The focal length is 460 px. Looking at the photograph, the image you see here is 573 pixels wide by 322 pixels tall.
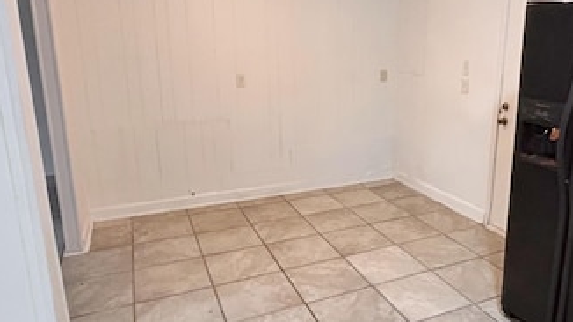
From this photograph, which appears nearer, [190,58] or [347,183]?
[190,58]

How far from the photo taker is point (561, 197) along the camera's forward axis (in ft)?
6.30

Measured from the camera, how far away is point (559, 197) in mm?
1934

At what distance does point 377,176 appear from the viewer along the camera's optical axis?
195 inches

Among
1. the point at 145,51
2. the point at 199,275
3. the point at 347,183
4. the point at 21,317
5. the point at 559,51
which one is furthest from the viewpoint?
the point at 347,183

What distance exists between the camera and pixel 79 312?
2.84 meters

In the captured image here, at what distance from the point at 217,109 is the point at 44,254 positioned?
90.1 inches

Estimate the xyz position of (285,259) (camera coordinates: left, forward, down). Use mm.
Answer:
(-24, 3294, 683)

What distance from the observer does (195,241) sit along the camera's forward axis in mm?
3673

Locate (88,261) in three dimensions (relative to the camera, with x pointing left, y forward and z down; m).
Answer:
(1.29, 3.46, 0.67)

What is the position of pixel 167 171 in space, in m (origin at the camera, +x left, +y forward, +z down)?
(0.98, 4.29, 0.09)

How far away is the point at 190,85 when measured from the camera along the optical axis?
164 inches

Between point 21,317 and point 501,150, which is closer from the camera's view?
point 21,317

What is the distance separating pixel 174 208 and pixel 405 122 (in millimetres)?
2372

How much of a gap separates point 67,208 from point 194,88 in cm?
136

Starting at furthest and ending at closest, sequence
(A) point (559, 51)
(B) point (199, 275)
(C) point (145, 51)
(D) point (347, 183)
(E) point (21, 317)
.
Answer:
(D) point (347, 183)
(C) point (145, 51)
(B) point (199, 275)
(E) point (21, 317)
(A) point (559, 51)

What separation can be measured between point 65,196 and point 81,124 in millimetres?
740

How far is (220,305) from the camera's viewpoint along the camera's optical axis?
280 centimetres

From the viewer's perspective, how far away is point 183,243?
3653mm

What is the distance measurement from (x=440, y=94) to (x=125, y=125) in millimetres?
2715

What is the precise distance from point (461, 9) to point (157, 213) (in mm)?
3136

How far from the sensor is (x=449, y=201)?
4.08m

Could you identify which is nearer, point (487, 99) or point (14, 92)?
point (14, 92)
